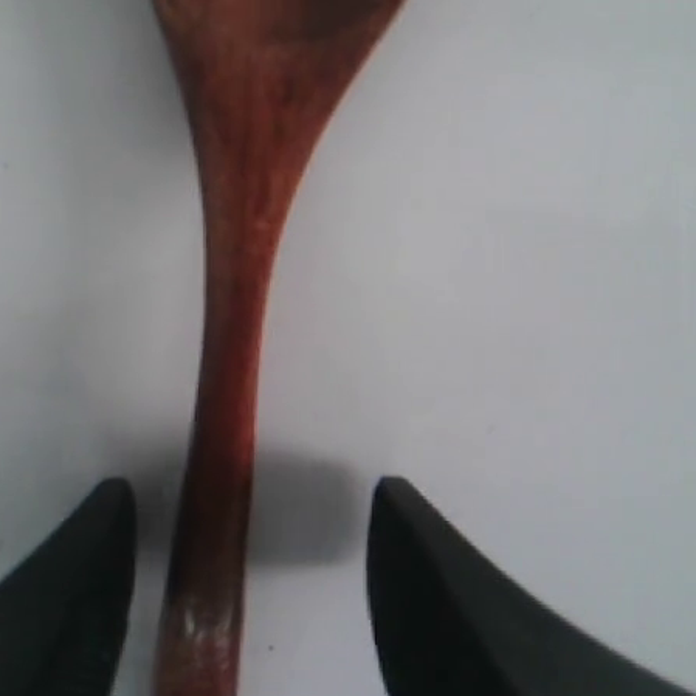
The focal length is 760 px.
From the camera, how far is the wooden spoon seen at [267, 68]?
(1) 176 millimeters
(2) 97 millimeters
(3) 29 millimeters
(4) 53 millimeters
Answer:
(2)
Where do I need to move, side to side and up and down, to be pointing at the wooden spoon seen at [267, 68]?
(1) right 1 millimeter / up 70 millimeters
(2) right 1 millimeter / down 70 millimeters
Answer:
(1)
